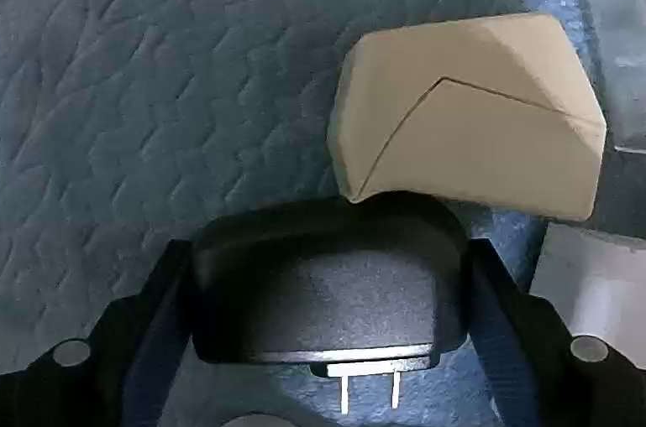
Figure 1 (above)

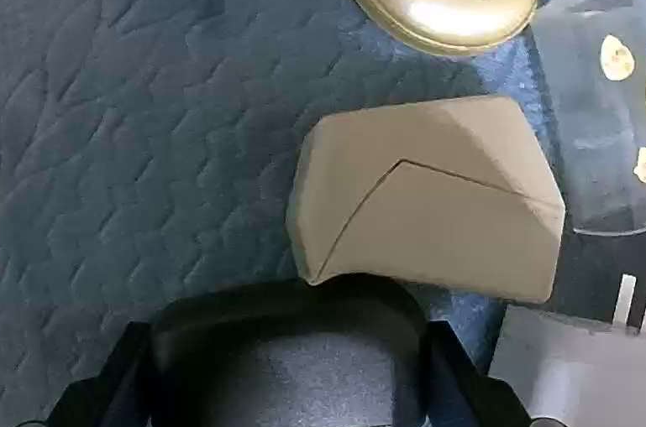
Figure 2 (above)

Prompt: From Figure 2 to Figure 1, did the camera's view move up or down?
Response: down

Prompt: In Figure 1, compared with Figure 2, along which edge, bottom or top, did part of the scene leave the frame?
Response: top

